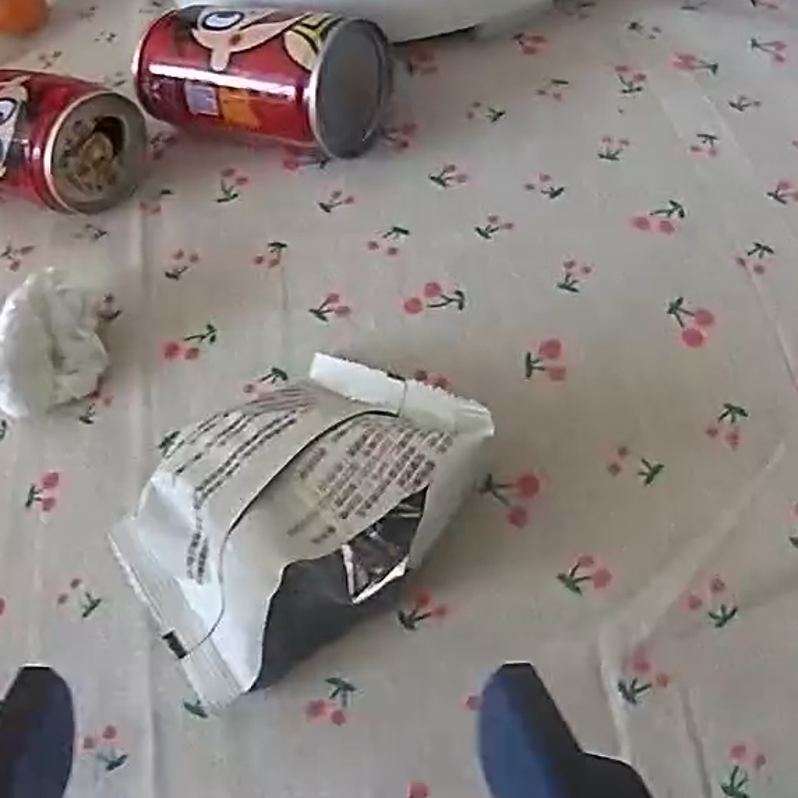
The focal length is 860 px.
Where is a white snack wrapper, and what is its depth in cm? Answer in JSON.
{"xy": [303, 516], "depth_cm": 19.6}
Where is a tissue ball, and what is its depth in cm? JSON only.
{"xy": [45, 356], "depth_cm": 26.1}
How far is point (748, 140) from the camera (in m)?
0.244
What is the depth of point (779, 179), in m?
0.234
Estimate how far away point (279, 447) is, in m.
0.205
